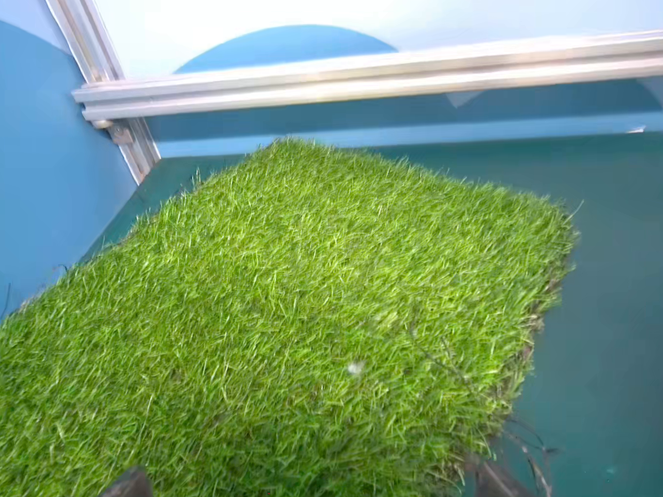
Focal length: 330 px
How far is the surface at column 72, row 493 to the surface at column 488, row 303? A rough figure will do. Roughly 10 in in a straight line.
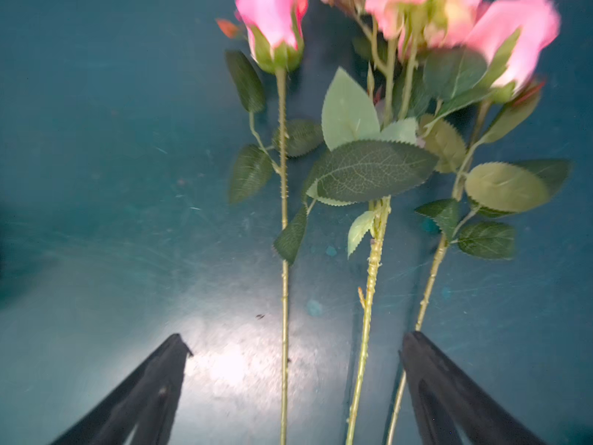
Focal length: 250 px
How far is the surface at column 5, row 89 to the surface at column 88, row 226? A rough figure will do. Roughly 5 in in a straight line.
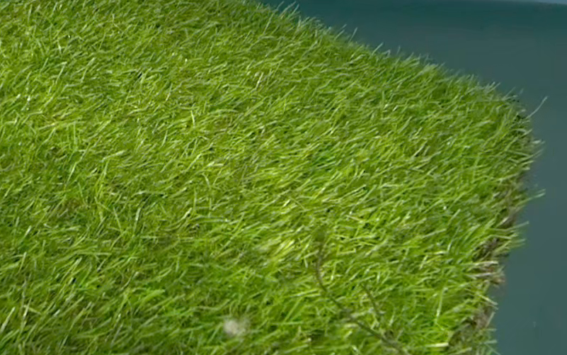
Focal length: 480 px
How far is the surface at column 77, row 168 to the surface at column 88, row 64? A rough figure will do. Roughly 3 in in a straight line.
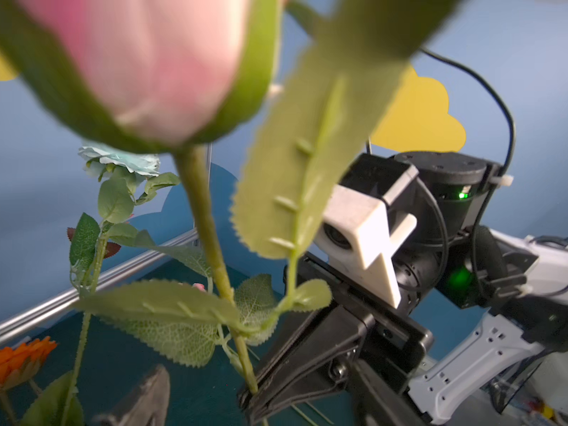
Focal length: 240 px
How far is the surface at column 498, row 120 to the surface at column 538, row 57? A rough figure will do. Roughly 4 in in a straight line.
